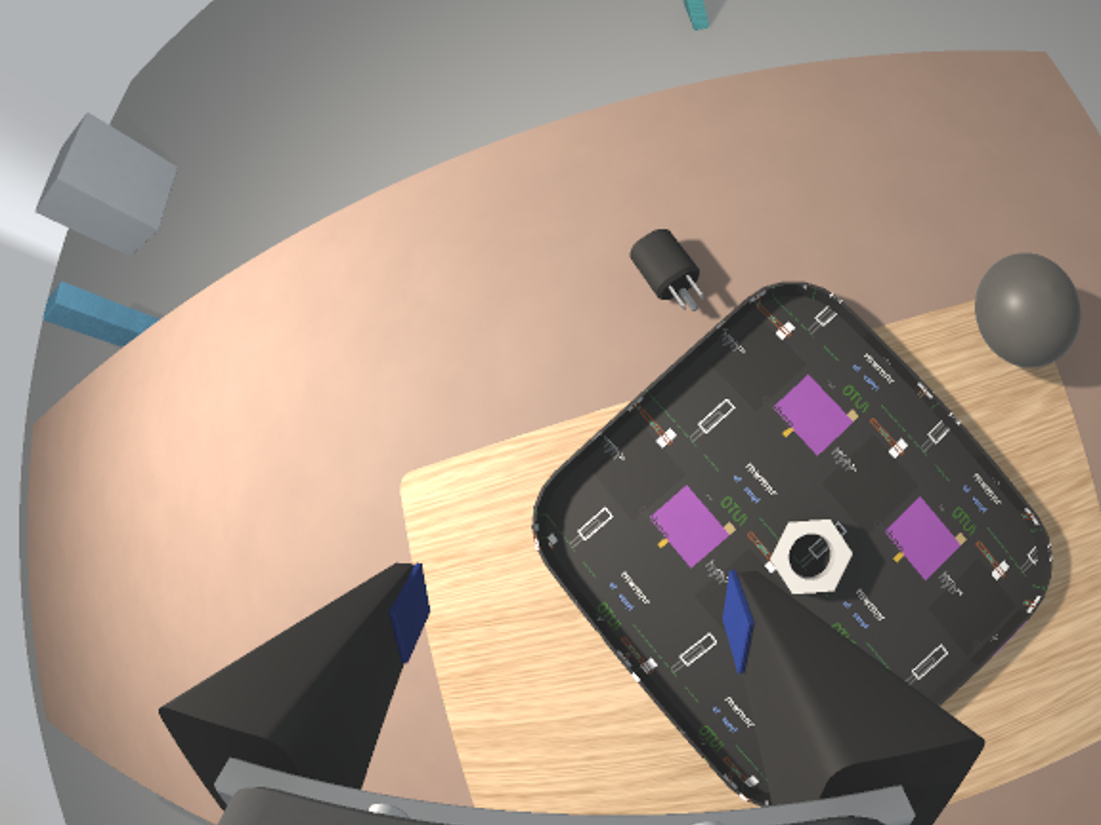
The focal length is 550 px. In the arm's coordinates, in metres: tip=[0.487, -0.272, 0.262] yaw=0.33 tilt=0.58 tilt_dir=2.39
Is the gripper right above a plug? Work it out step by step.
Plug: at (666, 266)
Spot straight below the gripper: (703, 553)
Gap right in the image: about -0.017 m
Gap up in the image: about 0.170 m
Image right, in the arm's axes = (cos(yaw), sin(yaw)) = (cos(0.33), sin(0.33)) = (0.946, 0.324)
Image up, in the arm's axes = (-sin(yaw), cos(yaw)) = (-0.324, 0.946)
Move = gap right * image right + gap up * image up = -0.017 * (0.946, 0.324) + 0.170 * (-0.324, 0.946) = (-0.071, 0.155) m
New position = tip + move = (0.487, -0.272) + (-0.071, 0.155) = (0.416, -0.117) m
Length of the move = sqrt((-0.071)^2 + 0.155^2) = 0.170 m
Lined up (within 0.02 m)? 0.170 >= 0.02, so no
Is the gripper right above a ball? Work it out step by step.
Ball: at (1027, 310)
Spot straight below the gripper: (703, 553)
Gap right in the image: about 0.184 m
Gap up in the image: about 0.120 m
Image right, in the arm's axes = (cos(yaw), sin(yaw)) = (cos(0.33), sin(0.33)) = (0.946, 0.324)
Image up, in the arm's axes = (-sin(yaw), cos(yaw)) = (-0.324, 0.946)
Move = gap right * image right + gap up * image up = 0.184 * (0.946, 0.324) + 0.120 * (-0.324, 0.946) = (0.135, 0.173) m
New position = tip + move = (0.487, -0.272) + (0.135, 0.173) = (0.622, -0.099) m
Length of the move = sqrt(0.135^2 + 0.173^2) = 0.219 m
Lined up (within 0.02 m)? 0.219 >= 0.02, so no
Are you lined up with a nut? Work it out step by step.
Nut: at (834, 568)
Spot straight below the gripper: (703, 553)
Gap right in the image: about 0.074 m
Gap up in the image: about -0.007 m
Image right, in the arm's axes = (cos(yaw), sin(yaw)) = (cos(0.33), sin(0.33)) = (0.946, 0.324)
Image up, in the arm's axes = (-sin(yaw), cos(yaw)) = (-0.324, 0.946)
Move = gap right * image right + gap up * image up = 0.074 * (0.946, 0.324) + (-0.007) * (-0.324, 0.946) = (0.072, 0.017) m
New position = tip + move = (0.487, -0.272) + (0.072, 0.017) = (0.559, -0.255) m
Length of the move = sqrt(0.072^2 + 0.017^2) = 0.074 m
Lined up (within 0.02 m)? 0.074 >= 0.02, so no
